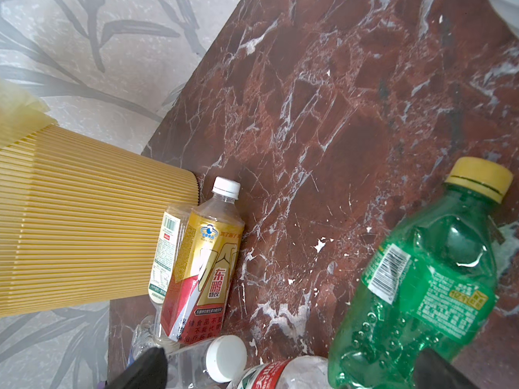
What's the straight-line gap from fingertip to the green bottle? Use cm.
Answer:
about 10.4 centimetres
